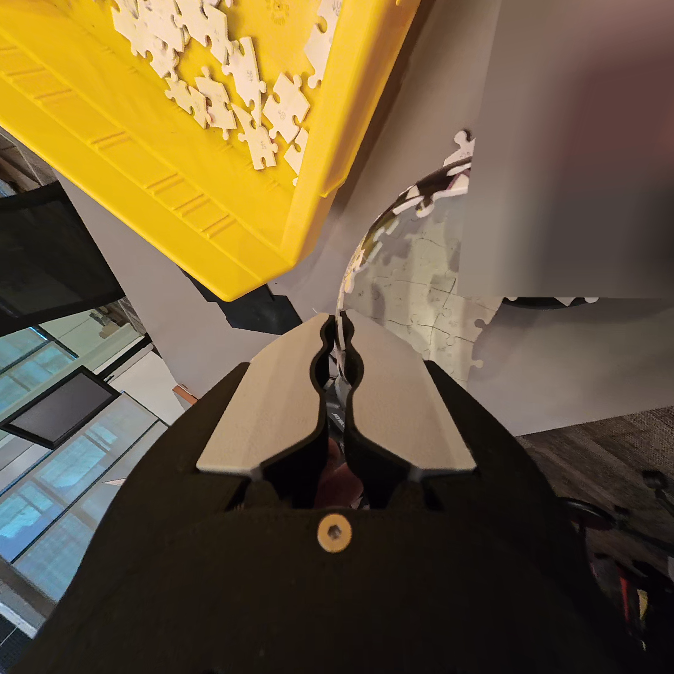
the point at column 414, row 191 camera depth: 88 millimeters
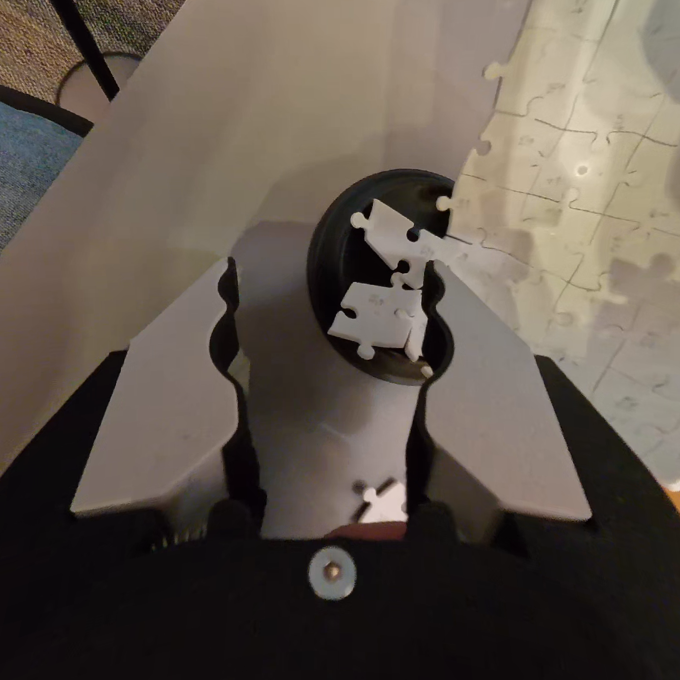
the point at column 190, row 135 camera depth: 146 millimeters
